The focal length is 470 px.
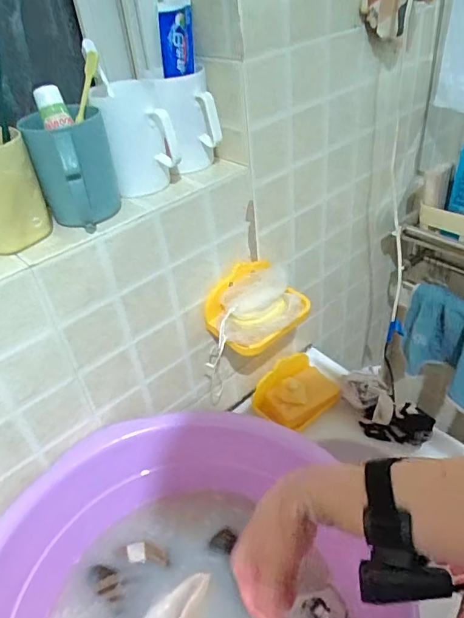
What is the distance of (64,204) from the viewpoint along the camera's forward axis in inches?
19.31

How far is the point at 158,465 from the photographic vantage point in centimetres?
60.8

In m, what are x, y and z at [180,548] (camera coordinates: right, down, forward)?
(-0.064, 0.294, 0.581)

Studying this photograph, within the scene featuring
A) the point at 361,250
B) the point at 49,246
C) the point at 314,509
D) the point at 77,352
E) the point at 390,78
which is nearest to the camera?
the point at 314,509

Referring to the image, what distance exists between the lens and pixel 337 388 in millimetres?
786

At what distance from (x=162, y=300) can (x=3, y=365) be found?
0.642ft

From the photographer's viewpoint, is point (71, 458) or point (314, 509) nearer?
point (314, 509)

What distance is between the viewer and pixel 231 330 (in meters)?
0.630

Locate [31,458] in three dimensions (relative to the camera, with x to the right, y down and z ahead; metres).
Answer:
(-0.235, 0.175, 0.555)

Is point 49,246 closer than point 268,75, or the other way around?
point 49,246

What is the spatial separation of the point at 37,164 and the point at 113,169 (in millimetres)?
87

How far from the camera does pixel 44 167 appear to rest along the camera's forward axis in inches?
18.67

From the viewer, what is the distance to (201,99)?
0.555 meters

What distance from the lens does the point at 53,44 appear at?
58.6cm

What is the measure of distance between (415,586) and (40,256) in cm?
44.5

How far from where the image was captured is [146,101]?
1.756ft

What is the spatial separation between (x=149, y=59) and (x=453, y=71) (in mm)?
465

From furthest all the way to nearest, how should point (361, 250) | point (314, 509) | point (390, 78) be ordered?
1. point (361, 250)
2. point (390, 78)
3. point (314, 509)

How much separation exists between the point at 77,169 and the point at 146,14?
26.6cm

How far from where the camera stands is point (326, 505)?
0.388 meters

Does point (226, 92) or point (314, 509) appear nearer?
point (314, 509)

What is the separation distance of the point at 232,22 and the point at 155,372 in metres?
0.430

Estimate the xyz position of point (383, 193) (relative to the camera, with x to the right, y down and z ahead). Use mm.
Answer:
(258, -197, 808)
